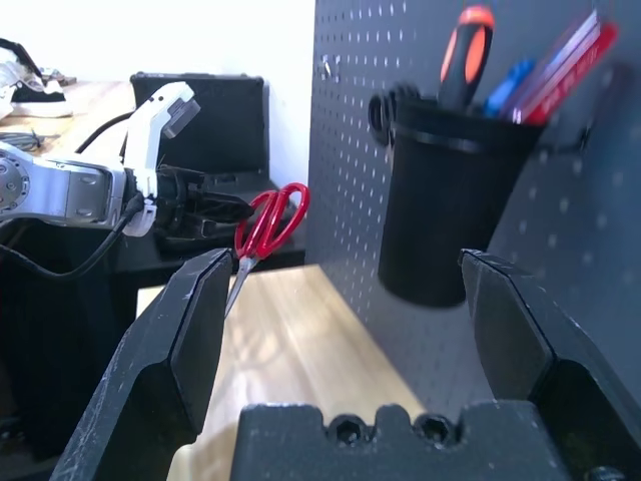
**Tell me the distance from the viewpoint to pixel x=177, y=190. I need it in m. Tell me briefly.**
Seen from the camera, pixel x=177, y=190 lies at a depth of 0.333m.

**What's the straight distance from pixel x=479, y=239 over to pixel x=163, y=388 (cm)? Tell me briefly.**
Going straight from pixel x=479, y=239 to pixel x=163, y=388 covers 19.2cm.

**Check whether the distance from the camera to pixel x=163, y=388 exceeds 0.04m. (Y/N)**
Y

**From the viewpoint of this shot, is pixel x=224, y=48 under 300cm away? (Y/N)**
Y

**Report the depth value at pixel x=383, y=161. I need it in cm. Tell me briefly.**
The z-distance from the camera to pixel x=383, y=161 is 44.6cm.

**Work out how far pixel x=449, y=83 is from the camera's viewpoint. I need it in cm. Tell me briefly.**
Measured from the camera, pixel x=449, y=83 is 24.1cm away.

